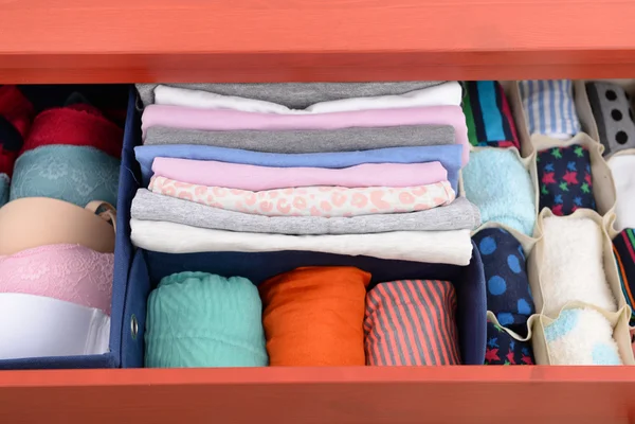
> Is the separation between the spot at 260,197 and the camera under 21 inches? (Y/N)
N
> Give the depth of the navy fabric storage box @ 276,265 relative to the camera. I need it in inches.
32.9 inches
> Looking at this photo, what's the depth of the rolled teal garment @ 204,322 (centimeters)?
80.9 centimeters
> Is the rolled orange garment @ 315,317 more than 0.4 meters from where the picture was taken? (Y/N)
Y
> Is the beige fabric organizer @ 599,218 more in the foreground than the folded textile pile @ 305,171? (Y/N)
N
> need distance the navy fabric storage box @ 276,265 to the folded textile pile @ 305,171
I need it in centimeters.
7.9 centimeters
